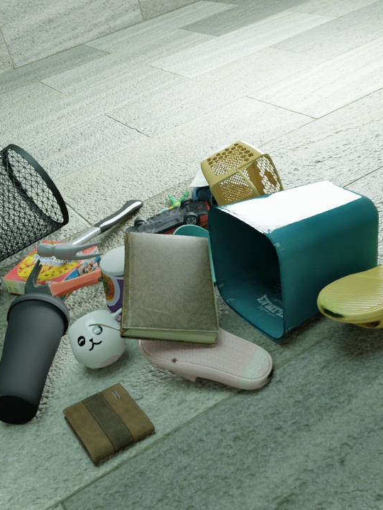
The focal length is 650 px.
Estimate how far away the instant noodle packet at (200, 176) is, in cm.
145.0
